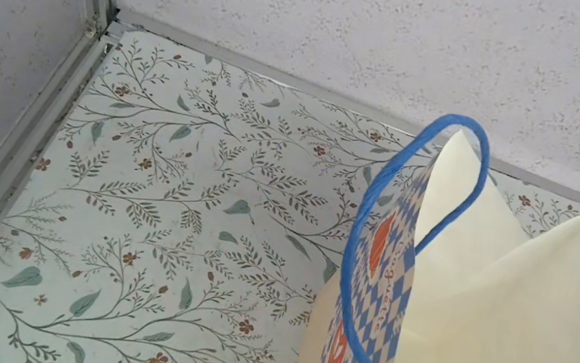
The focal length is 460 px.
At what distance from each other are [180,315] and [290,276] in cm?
12.4

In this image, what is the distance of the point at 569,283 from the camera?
0.282m

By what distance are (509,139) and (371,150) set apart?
23.4 centimetres

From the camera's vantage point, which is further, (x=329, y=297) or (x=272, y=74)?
(x=272, y=74)

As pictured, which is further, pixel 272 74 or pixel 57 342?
pixel 272 74

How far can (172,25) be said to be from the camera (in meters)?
0.695

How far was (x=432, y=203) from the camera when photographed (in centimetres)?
27.1

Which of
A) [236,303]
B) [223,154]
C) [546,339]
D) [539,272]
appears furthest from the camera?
[223,154]

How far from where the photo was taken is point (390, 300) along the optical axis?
0.759 feet

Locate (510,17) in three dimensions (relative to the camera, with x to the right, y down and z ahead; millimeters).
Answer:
(270, -186, 572)

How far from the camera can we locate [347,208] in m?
0.579

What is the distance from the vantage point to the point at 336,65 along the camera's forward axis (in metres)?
0.681

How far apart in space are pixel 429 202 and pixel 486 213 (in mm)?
77

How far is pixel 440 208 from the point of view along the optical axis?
0.273 meters

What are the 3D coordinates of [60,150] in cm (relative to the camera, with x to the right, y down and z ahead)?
(-25.6, -3.1, 52.7)

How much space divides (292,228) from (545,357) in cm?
31.0

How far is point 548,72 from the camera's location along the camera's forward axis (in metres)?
0.610

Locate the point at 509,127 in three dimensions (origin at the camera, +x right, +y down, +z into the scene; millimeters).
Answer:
(329, -74, 688)

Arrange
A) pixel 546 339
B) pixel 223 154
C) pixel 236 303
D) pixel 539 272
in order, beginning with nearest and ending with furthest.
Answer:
pixel 546 339, pixel 539 272, pixel 236 303, pixel 223 154

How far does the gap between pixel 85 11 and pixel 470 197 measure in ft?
1.971

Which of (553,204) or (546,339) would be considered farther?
(553,204)

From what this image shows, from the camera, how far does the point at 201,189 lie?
0.541m

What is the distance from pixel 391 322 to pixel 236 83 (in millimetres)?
484
